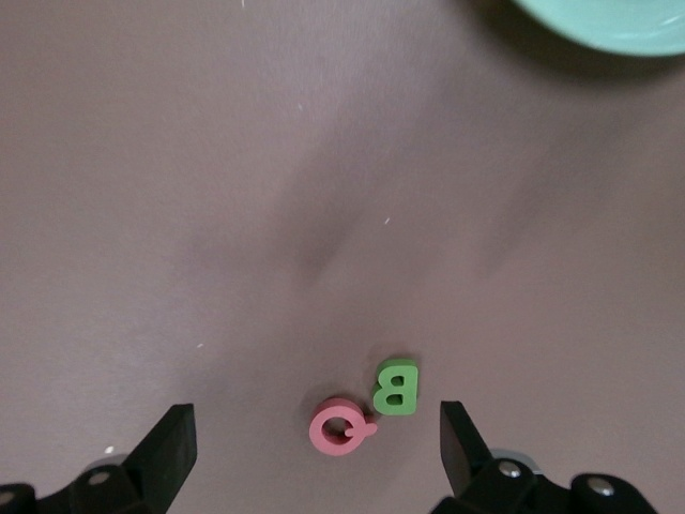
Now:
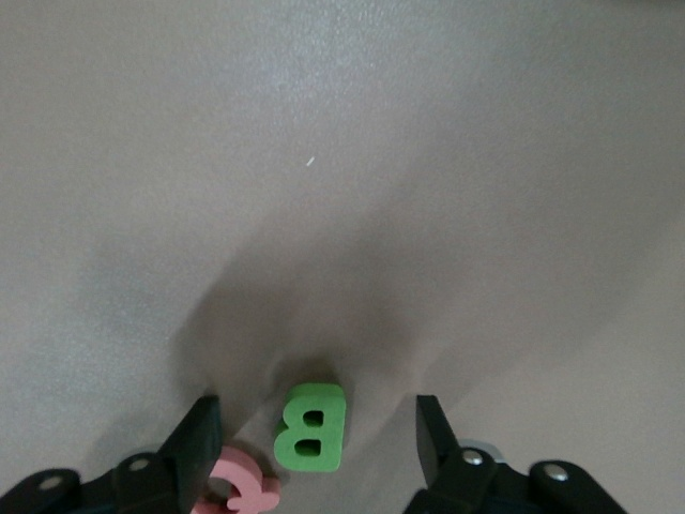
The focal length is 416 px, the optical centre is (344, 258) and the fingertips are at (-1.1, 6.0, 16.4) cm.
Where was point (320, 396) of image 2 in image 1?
[401, 367]
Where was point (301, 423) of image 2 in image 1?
[390, 384]
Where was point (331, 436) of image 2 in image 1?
[409, 392]
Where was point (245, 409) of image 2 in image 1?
[350, 374]
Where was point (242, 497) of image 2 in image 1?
[354, 428]
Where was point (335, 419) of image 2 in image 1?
[411, 381]
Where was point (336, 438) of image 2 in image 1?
[412, 393]
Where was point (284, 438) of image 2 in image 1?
[379, 394]
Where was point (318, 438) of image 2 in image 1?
[401, 393]
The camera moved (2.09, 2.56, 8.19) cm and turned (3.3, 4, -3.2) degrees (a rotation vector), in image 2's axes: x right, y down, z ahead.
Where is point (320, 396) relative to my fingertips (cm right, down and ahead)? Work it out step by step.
In image 1: (401, 367)
Lens distortion: small
With the camera's turn undone = (401, 367) rotated by (-3.3, -4, 3.2) degrees = (365, 394)
Parallax in x = 365 - 320 = 45 px
Pixels from centre = 365 - 344 = 21 px
Depth = (focal length * move right - pixels from centre * move ahead) / parallax = (416 * 2.09 - 21 * 8.19) / 45 = (869.44 - 171.99) / 45 = 697.45 / 45 = 15.5 cm
Right of the camera = (x - centre x) * depth / focal length = (320 - 344) * 15.5 / 416 = -0.9 cm
Down from the camera = (y - centre y) * depth / focal length = (396 - 258) * 15.5 / 416 = 5.1 cm
Offset = (right, down, depth) - fingertips = (-0.9, 5.1, 15.5) - (-1.1, 6.0, 16.4) = (0.2, -0.9, -0.9) cm
Between the fingers? yes
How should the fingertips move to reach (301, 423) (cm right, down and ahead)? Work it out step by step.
In image 1: (390, 384)
Lens distortion: small
With the camera's turn undone = (390, 384) rotated by (-3.3, -4, 3.2) degrees = (354, 412)
Parallax in x = 354 - 301 = 53 px
Pixels from centre = 354 - 344 = 10 px
Depth = (focal length * move right - pixels from centre * move ahead) / parallax = (416 * 2.09 - 10 * 8.19) / 53 = (869.44 - 81.9) / 53 = 787.54 / 53 = 14.9 cm
Right of the camera = (x - centre x) * depth / focal length = (301 - 344) * 14.9 / 416 = -1.5 cm
Down from the camera = (y - centre y) * depth / focal length = (423 - 258) * 14.9 / 416 = 5.9 cm
Offset = (right, down, depth) - fingertips = (-1.5, 5.9, 14.9) - (-1.1, 6.0, 16.4) = (-0.4, -0.1, -1.5) cm
Between the fingers? yes
